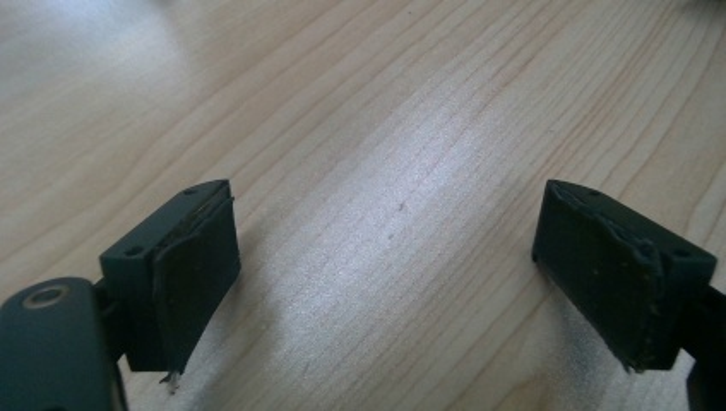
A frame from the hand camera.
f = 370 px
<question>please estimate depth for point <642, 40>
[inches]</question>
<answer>5.6 in</answer>
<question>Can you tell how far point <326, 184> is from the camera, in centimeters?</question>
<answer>11.6 cm</answer>
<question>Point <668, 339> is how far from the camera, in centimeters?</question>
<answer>6.4 cm</answer>
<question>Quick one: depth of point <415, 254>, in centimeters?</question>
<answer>10.5 cm</answer>
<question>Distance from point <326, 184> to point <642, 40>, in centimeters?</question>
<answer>13.4 cm</answer>
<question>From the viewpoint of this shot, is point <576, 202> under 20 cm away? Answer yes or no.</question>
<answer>yes</answer>
